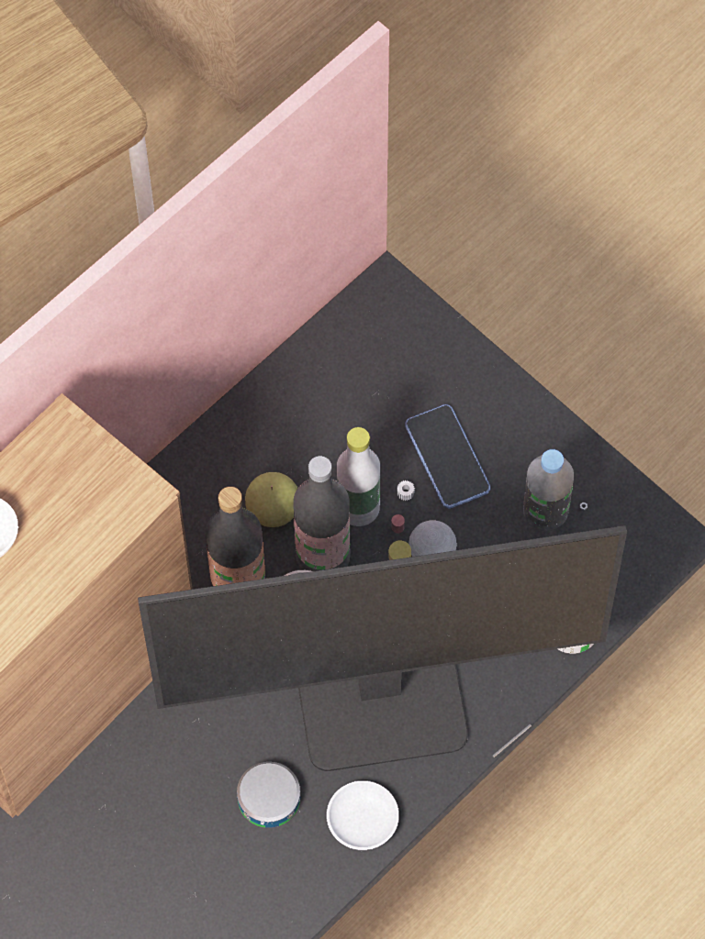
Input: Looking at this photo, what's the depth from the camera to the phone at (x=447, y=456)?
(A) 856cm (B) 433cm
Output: B
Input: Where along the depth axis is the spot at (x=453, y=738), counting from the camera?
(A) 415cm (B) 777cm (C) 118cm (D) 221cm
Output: A
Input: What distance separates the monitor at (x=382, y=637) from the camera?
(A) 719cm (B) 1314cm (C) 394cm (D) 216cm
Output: C
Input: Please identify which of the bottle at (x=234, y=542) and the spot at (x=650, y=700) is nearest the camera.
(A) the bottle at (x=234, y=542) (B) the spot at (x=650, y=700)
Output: A
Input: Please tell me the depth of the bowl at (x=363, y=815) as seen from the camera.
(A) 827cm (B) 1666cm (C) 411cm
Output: C
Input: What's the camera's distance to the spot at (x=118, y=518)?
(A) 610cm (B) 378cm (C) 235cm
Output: B
